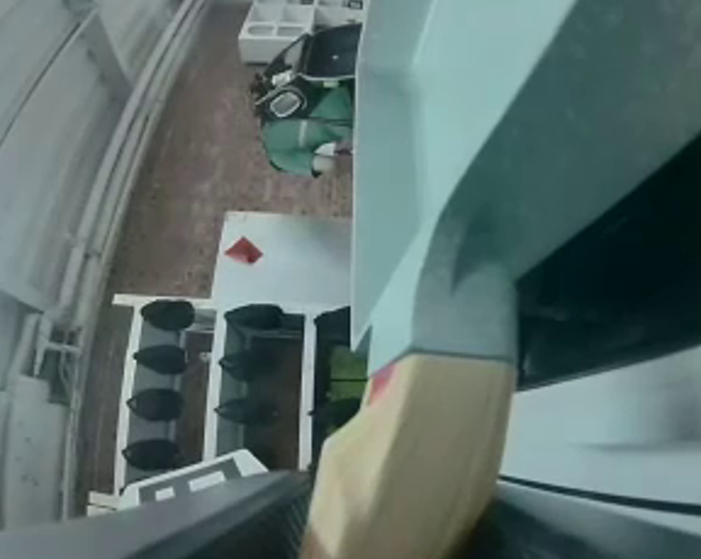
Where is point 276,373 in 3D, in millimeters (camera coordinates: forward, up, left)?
(1704, -446, 357)

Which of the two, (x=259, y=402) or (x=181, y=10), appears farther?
(x=181, y=10)

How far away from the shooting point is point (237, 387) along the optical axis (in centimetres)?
165.5

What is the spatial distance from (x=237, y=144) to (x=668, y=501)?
3248 millimetres

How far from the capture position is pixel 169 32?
9.257ft

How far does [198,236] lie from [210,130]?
1.057m

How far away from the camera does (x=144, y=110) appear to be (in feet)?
8.708

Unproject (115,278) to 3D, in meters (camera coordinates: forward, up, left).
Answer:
(2.399, 0.020, 1.681)

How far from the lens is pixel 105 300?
7.652 feet

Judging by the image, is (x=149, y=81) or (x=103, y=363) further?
(x=149, y=81)

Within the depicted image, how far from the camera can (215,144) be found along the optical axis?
2904mm

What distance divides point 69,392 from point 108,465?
1.701ft

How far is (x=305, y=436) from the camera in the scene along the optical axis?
4.936 ft

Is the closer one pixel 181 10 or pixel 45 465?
pixel 45 465

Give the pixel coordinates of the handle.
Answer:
[383,506]

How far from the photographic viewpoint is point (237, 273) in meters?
1.818

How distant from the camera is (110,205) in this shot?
2321 mm

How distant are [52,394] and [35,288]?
2.292 ft
